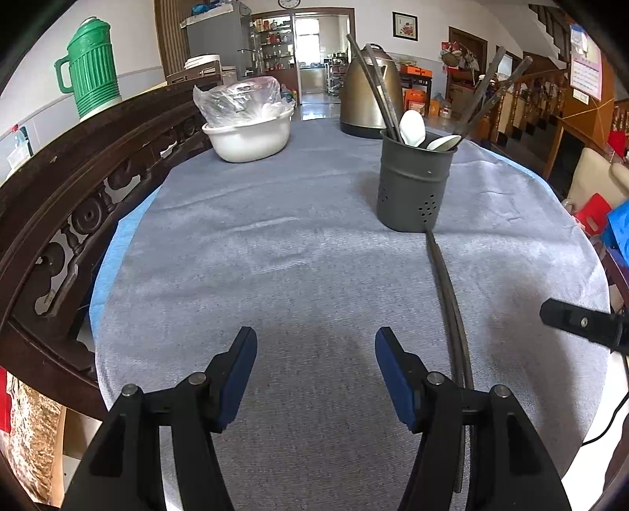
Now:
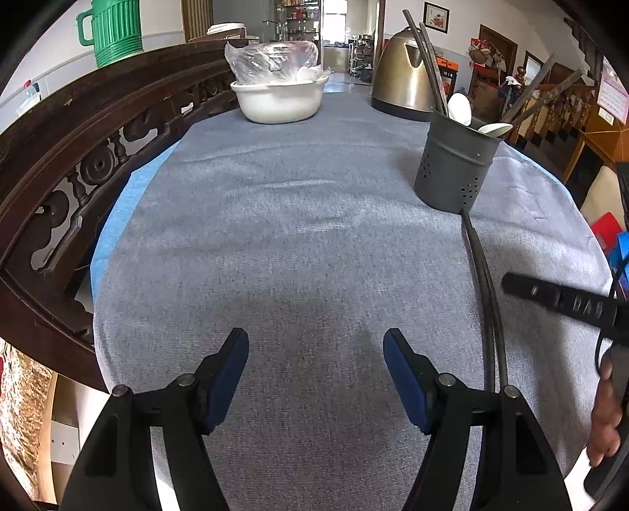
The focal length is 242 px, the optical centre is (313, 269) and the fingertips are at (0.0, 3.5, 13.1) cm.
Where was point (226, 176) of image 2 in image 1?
[201, 221]
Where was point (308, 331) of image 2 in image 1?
[273, 360]
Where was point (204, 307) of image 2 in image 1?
[186, 345]
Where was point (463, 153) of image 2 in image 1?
[414, 173]
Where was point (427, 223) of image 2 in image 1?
[387, 247]
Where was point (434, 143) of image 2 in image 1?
[386, 168]
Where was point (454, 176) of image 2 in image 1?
[409, 197]
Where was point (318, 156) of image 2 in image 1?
[283, 193]
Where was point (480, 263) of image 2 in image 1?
[444, 279]
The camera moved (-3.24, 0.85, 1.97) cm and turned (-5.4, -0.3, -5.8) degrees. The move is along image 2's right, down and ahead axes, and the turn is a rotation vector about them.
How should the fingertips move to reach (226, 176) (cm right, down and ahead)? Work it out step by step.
In image 1: (201, 221)
Lens distortion: too large to triangulate
Depth by eye ≈ 26.2 cm
Right of the camera ≈ -10.6 cm
Down from the camera ≈ -11.3 cm
From the fingertips = (right, down, depth) - fingertips = (-10.6, -11.3, 26.2) - (0.0, 3.5, 13.1) = (-10.6, -14.8, 13.1) cm
If I closed now, would that point be between the fingertips? no
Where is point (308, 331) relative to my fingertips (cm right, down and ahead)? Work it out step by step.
In image 1: (273, 360)
Lens distortion: too large to triangulate
Depth by eye ≈ 15.5 cm
Right of the camera = (x - centre x) × depth / focal length = (308 - 313) × 15.5 / 242 = -0.3 cm
Down from the camera = (y - centre y) × depth / focal length = (331 - 269) × 15.5 / 242 = 4.0 cm
From the fingertips = (right, down, depth) - fingertips = (-0.3, 4.0, 15.5) - (0.0, 3.5, 13.1) = (-0.3, 0.5, 2.4) cm
If I closed now, would that point be between the fingertips? no
